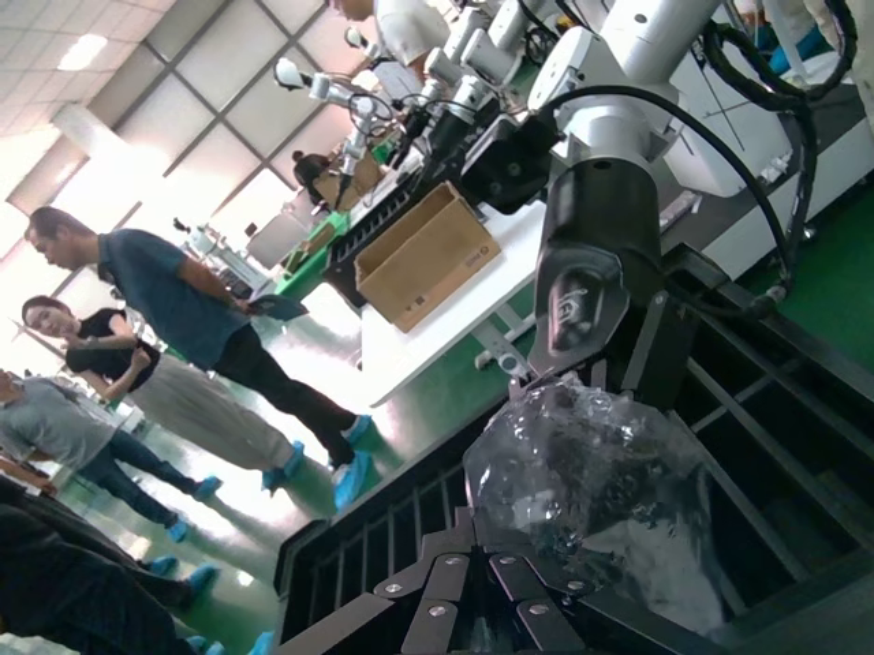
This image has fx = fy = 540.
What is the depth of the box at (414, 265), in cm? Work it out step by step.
Actual span ≈ 29.9 cm
Edges: (370, 303), (474, 214)
Apparent span = √((474 - 370)² + (303 - 214)²) = 137 px
Depth = focal length × actual span / apparent span = 540 × 29.9 / 137 = 117.9 cm
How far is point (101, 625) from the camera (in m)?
1.751
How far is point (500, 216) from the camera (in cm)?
137.5
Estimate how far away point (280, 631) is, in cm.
54.8
